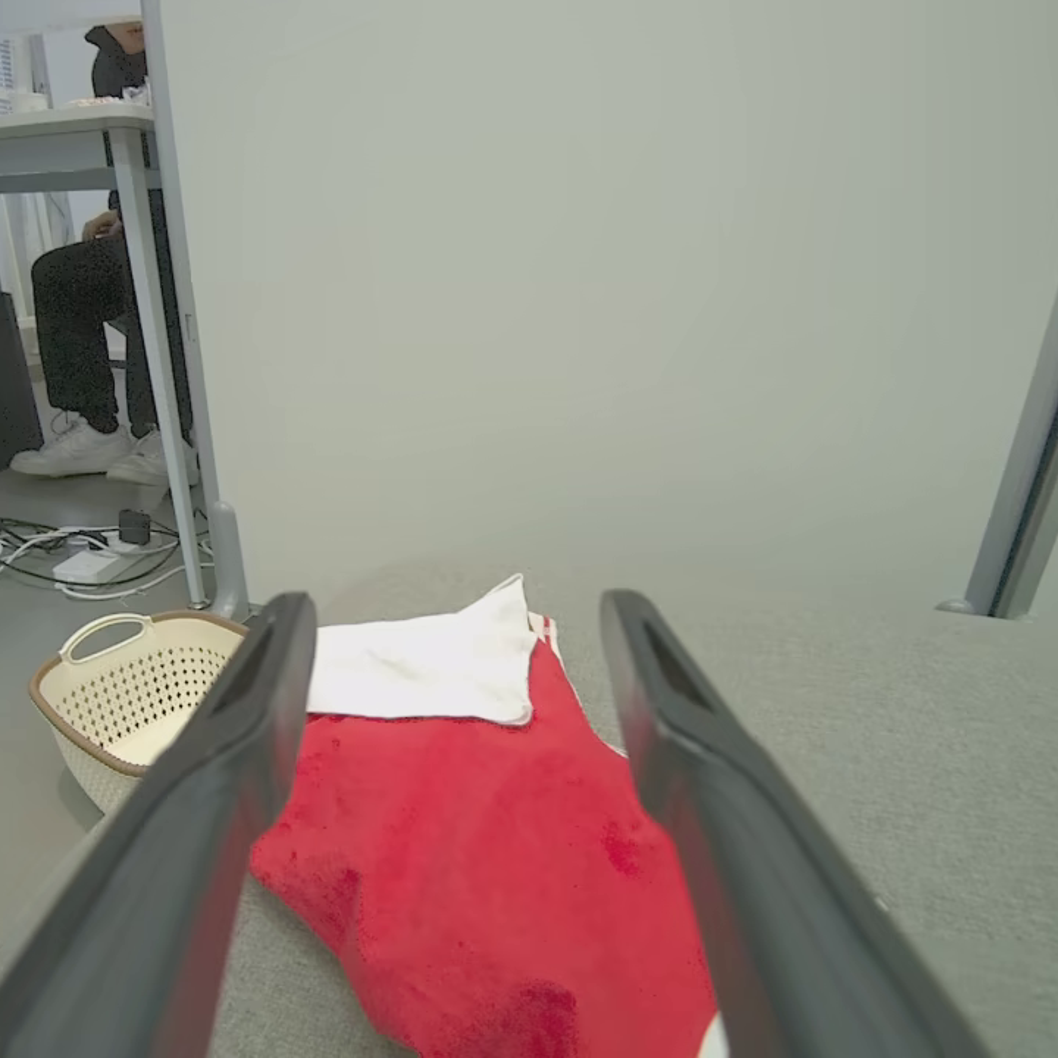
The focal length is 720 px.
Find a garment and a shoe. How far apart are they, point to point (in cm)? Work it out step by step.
Garment: pixel (463, 854), depth ≈ 24.3 cm
Shoe: pixel (84, 450), depth ≈ 203.1 cm
Difference in the image plane ≈ 117.5 cm
Depth difference = 203.1 - 24.3 = 178.8 cm
Straight-line distance = √(difference in the image plane² + depth difference²) = √(117.5² + 178.8²) = 214.0 cm
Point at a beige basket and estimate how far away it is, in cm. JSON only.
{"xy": [116, 695], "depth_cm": 91.8}
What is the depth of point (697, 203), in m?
0.729
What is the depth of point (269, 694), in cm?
8.3
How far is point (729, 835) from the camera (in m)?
0.068
